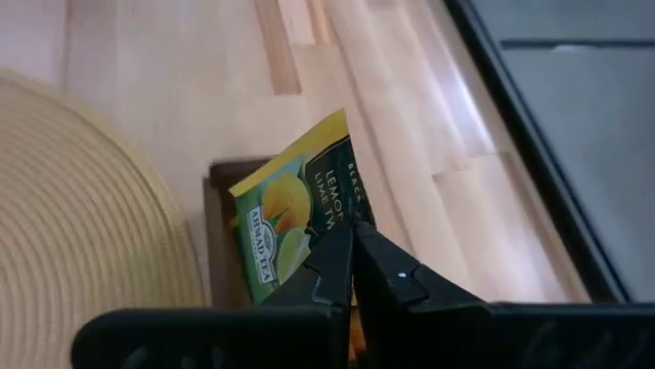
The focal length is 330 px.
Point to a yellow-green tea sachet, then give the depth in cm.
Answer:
(292, 209), 13.0 cm

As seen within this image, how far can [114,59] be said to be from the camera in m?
0.243

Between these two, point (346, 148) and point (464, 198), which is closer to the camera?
point (346, 148)

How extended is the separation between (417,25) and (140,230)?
1.028 feet

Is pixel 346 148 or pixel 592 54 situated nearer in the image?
pixel 346 148

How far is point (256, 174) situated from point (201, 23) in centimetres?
19.8

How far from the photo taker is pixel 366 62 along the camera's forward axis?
30.3 centimetres

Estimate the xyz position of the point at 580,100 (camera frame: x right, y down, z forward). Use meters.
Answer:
(1.278, -0.422, 1.658)

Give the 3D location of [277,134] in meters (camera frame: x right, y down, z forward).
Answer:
(-0.036, -0.038, 0.251)

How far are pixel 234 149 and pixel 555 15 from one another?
84.07 inches

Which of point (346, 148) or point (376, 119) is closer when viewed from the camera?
point (346, 148)

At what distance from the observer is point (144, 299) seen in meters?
0.187

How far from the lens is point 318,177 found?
122mm

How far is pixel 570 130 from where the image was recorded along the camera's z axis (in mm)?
1554

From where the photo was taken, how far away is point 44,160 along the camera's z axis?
20.3 cm

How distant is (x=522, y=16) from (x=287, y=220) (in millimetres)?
2005

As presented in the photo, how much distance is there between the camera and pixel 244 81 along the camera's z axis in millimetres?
263

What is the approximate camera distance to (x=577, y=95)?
1667 millimetres
